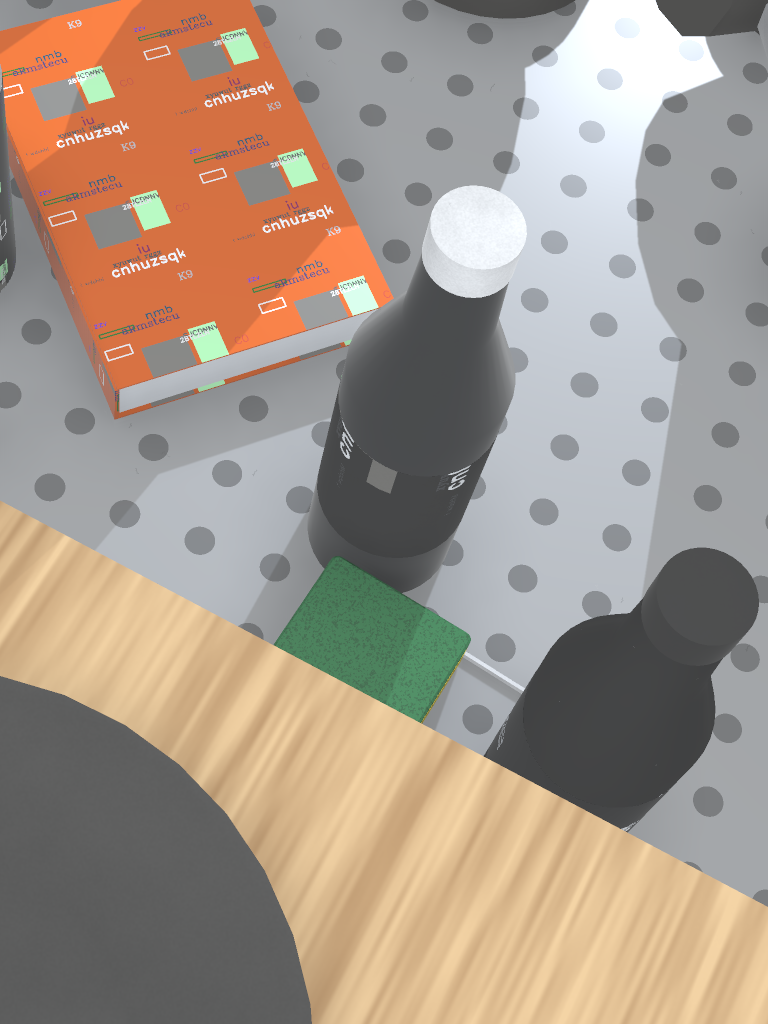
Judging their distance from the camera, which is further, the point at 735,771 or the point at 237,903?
the point at 735,771

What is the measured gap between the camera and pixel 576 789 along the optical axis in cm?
62.9

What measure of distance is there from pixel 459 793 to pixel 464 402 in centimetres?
22.8

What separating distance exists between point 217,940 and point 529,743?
9.79 inches

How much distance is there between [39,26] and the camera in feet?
2.754

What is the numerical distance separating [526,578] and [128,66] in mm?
284

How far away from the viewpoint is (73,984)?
15.99 inches

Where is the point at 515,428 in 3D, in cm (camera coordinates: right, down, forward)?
(5.6, -3.6, 82.0)

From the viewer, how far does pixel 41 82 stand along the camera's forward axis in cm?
82.8

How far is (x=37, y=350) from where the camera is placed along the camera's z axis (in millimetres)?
805

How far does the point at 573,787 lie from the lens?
629 millimetres

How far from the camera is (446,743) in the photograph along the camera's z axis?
0.443 m

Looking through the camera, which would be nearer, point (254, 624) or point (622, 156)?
point (254, 624)

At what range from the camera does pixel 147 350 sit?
2.564ft

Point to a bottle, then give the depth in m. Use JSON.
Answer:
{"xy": [422, 399], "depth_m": 0.640}

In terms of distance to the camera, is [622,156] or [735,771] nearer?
[735,771]

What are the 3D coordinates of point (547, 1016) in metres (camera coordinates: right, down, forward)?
(0.036, 0.111, 0.421)

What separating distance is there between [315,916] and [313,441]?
0.400m
